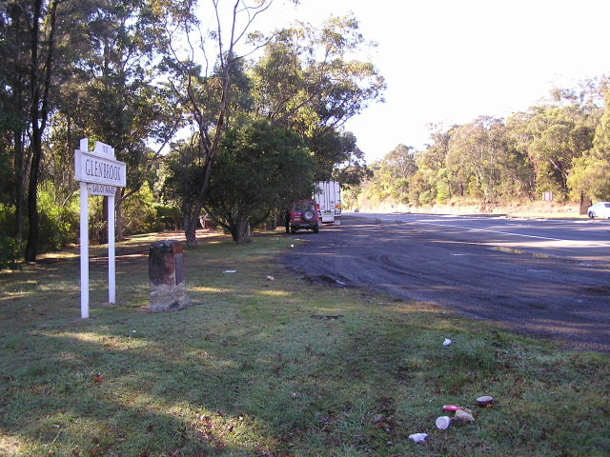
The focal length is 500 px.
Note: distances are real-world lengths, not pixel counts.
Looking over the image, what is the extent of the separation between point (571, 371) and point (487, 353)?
0.78 m

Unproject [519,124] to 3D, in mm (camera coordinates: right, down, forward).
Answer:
(26368, -12804, 61312)

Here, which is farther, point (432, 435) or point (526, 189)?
point (526, 189)

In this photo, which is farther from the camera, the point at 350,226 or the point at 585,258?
the point at 350,226

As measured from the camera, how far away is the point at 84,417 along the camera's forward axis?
4.08 meters

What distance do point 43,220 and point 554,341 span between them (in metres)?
21.2

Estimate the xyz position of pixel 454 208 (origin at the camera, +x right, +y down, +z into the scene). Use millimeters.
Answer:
(22572, -3101, 75625)

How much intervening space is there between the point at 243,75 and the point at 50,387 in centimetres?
2087

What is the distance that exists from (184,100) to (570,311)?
19.2 m

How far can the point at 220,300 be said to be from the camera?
28.9 ft

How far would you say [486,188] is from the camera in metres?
68.4

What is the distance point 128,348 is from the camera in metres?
5.81

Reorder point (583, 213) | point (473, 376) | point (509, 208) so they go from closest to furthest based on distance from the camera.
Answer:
1. point (473, 376)
2. point (583, 213)
3. point (509, 208)

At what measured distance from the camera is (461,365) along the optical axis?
5.09m

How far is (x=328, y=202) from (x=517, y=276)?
3071 centimetres

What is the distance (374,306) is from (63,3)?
1635cm

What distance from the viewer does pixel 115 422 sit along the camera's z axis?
3980mm

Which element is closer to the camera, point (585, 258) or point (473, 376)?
point (473, 376)

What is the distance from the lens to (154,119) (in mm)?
24078

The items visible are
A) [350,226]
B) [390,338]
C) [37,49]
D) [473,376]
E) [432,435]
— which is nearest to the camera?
[432,435]

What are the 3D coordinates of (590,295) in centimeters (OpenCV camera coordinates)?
(483, 114, 846)

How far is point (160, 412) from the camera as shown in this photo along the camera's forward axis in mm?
4141

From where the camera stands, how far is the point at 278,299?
29.2ft
